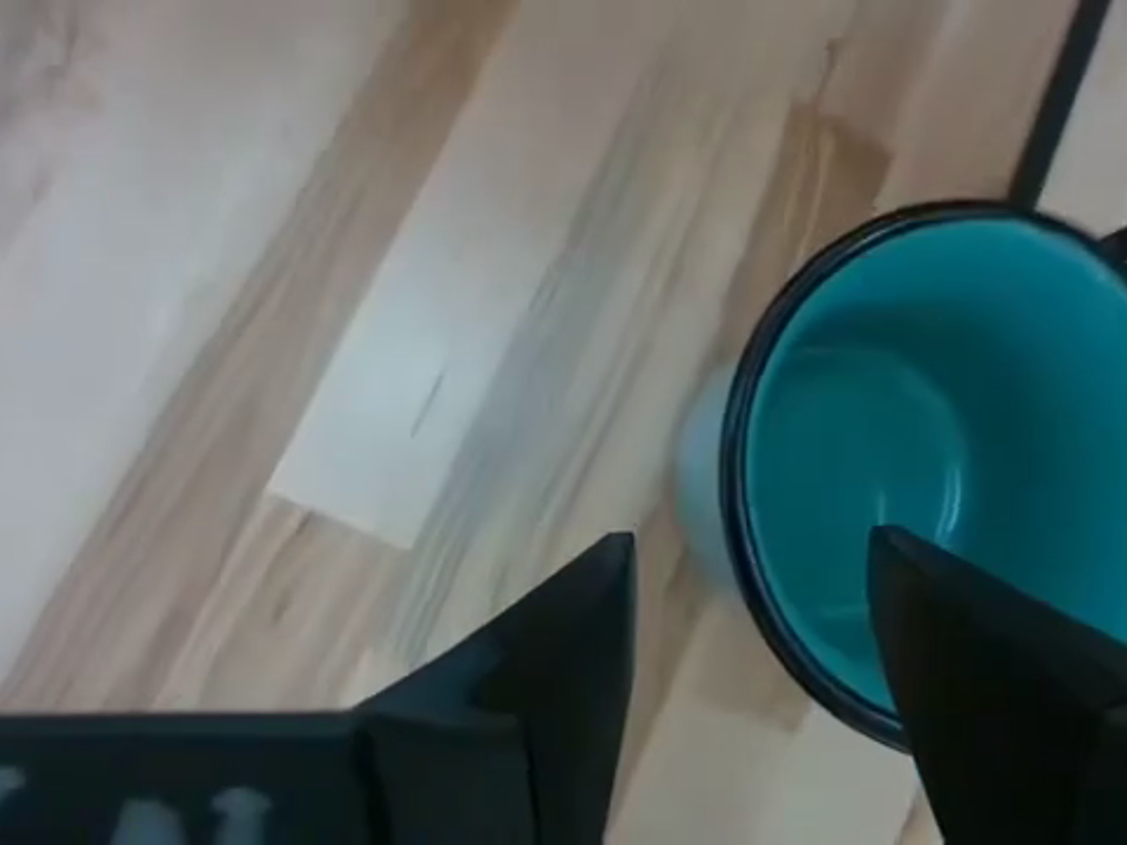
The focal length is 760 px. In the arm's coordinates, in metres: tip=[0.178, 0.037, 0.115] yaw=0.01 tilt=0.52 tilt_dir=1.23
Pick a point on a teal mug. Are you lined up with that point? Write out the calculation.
Teal mug: pixel (961, 400)
Going straight down, the gripper lands at: (633, 549)
Gap right in the picture ≈ 0.096 m
Gap up in the picture ≈ 0.044 m
Picture right, in the arm's axes = (cos(yaw), sin(yaw)) = (cos(0.01), sin(0.01)) = (1.000, 0.010)
Picture up, in the arm's axes = (-sin(yaw), cos(yaw)) = (-0.010, 1.000)
Move = gap right · picture right + gap up · picture up = 0.096 · (1.000, 0.010) + 0.044 · (-0.010, 1.000) = (0.096, 0.045) m
Target = tip + move = (0.178, 0.037) + (0.096, 0.045) = (0.274, 0.082) m
Length of the move = √(0.096² + 0.045²) = 0.106 m
Lined up (within 0.02 m)? 0.106 ≥ 0.02, so no
